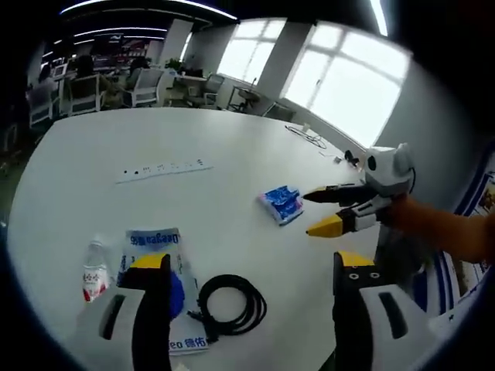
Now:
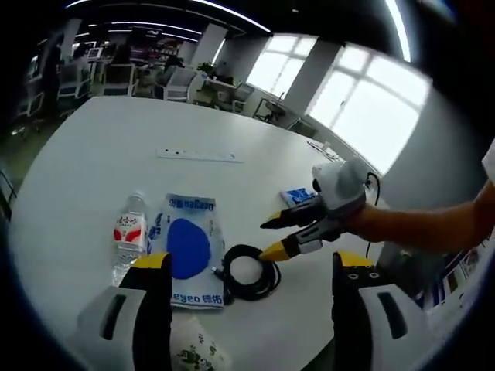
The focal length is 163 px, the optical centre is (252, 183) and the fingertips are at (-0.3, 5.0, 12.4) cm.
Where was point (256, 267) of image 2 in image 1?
[238, 297]
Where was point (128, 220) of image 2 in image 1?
[91, 277]
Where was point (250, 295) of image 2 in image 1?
[235, 330]
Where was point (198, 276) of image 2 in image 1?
[175, 321]
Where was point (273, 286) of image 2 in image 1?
[259, 318]
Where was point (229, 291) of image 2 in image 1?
[211, 331]
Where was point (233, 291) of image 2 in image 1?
[215, 331]
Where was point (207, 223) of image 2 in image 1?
[175, 259]
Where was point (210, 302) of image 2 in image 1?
[193, 346]
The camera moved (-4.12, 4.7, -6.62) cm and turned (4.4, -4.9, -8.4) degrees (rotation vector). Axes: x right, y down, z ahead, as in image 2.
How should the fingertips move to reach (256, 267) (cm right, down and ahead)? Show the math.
Match in image 1: (238, 297)
Lens distortion: too large to triangulate
Estimated depth ≈ 27.8 cm
Right of the camera ≈ 0.9 cm
Down from the camera ≈ 15.6 cm
Offset = (right, down, depth) - fingertips = (0.9, 15.6, 27.8) - (-0.3, 5.0, 12.4) = (1.2, 10.6, 15.4) cm
Between the fingers? no
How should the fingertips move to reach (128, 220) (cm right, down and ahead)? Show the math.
Match in image 1: (91, 277)
Lens distortion: too large to triangulate
Estimated depth ≈ 17.7 cm
Right of the camera ≈ -17.4 cm
Down from the camera ≈ 5.2 cm
Offset = (right, down, depth) - fingertips = (-17.4, 5.2, 17.7) - (-0.3, 5.0, 12.4) = (-17.1, 0.2, 5.3) cm
Between the fingers? no
